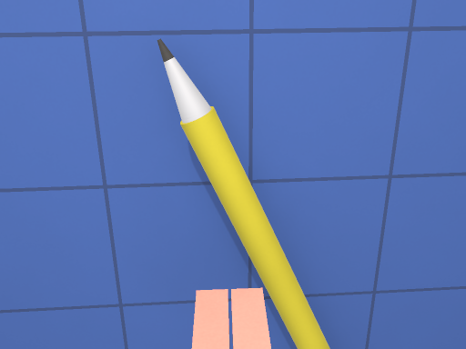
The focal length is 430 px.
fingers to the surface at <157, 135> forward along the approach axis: 3 cm
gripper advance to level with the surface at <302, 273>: 3 cm
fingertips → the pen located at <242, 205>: 3 cm
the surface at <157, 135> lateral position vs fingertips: 2 cm to the left
